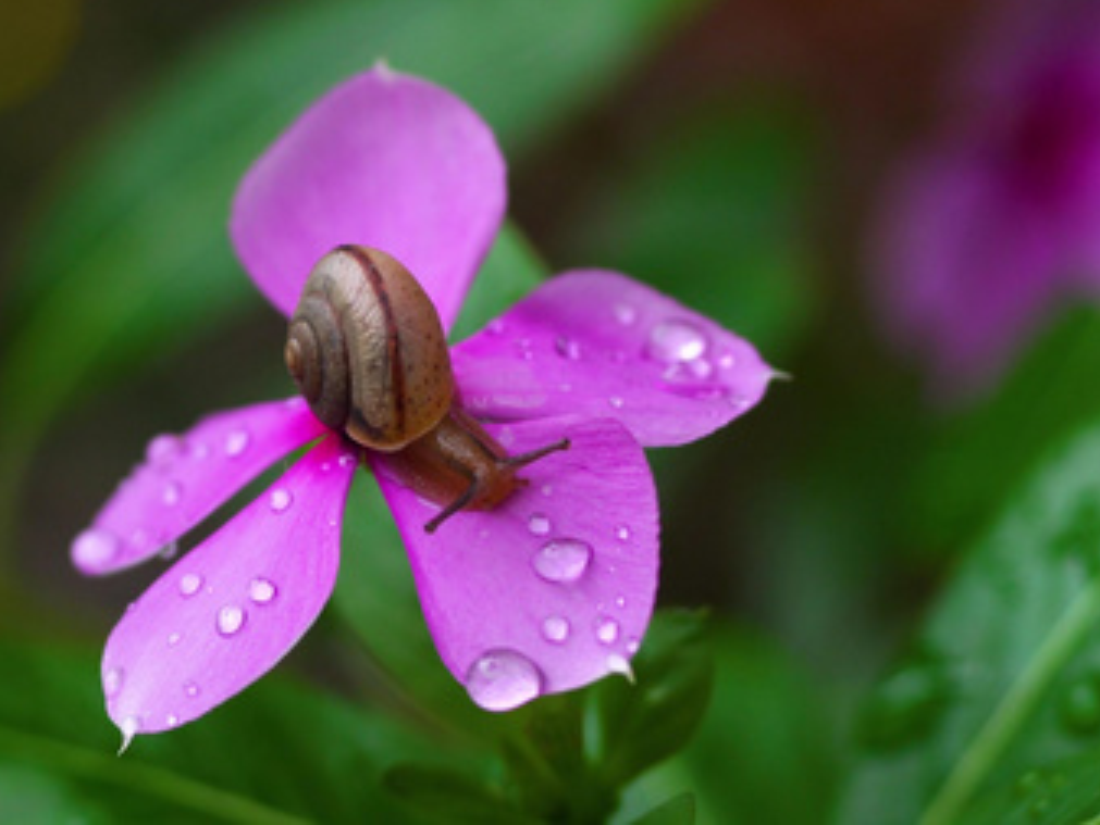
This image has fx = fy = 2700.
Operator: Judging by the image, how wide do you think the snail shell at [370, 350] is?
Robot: approximately 1.1 centimetres
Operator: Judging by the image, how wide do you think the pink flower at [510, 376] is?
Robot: approximately 3.6 centimetres
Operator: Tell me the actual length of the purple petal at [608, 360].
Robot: approximately 1.8 centimetres
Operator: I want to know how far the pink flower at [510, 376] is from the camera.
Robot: approximately 15.5 centimetres
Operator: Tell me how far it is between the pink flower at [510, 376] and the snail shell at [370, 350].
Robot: approximately 1.5 centimetres
